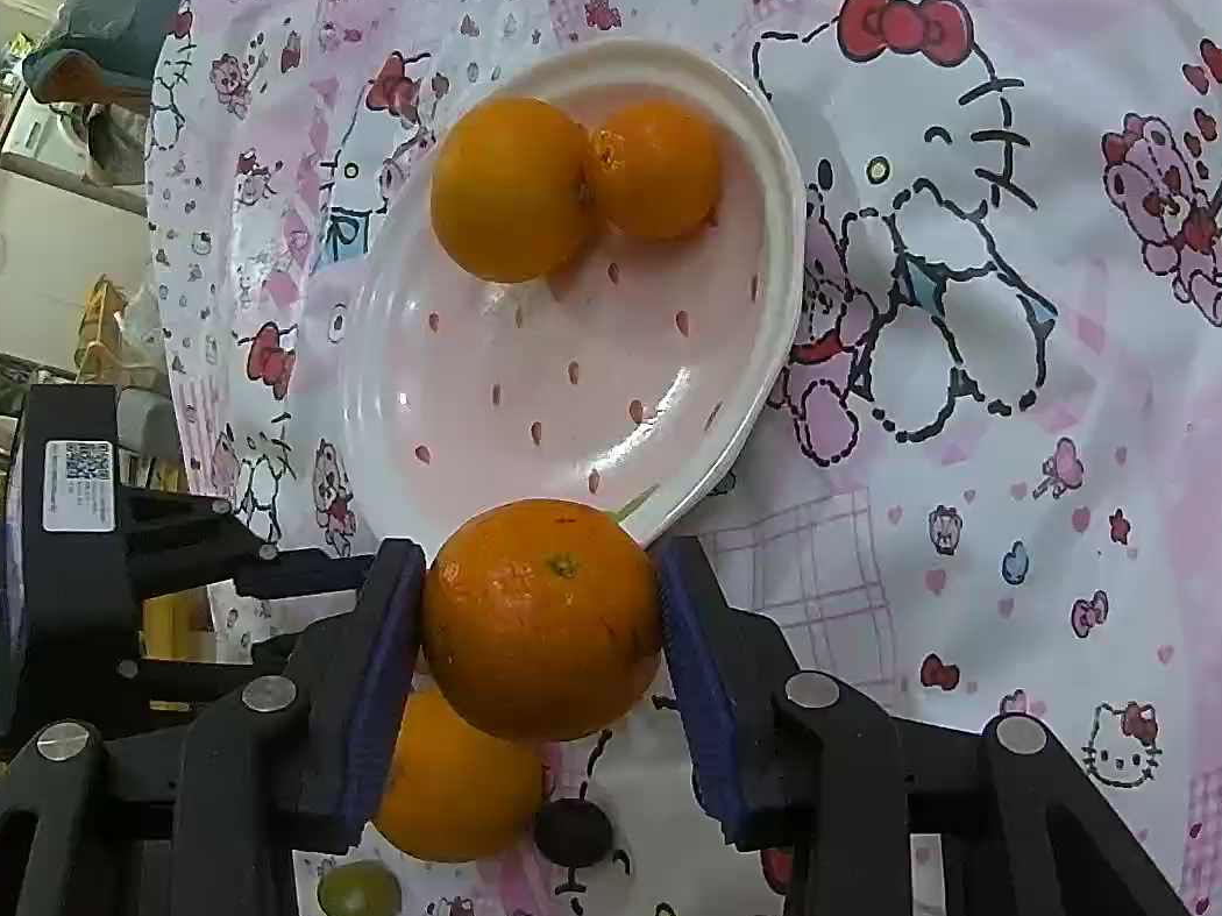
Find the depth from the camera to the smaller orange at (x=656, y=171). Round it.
20 centimetres.
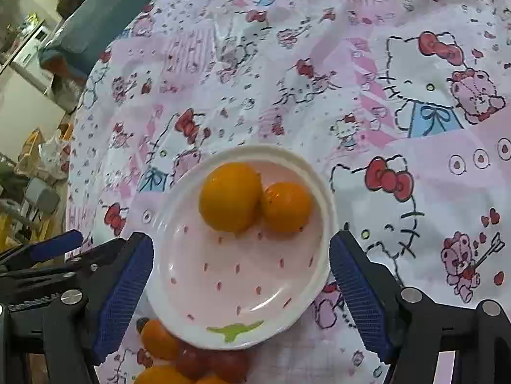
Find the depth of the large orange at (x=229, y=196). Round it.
25 centimetres.
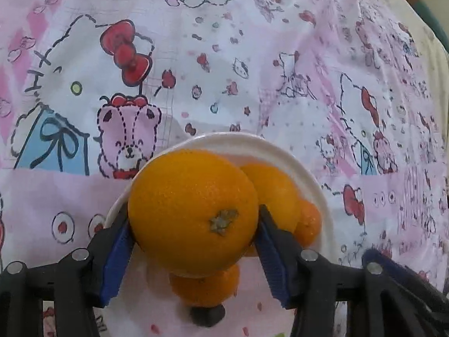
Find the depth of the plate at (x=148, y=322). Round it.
12 centimetres.
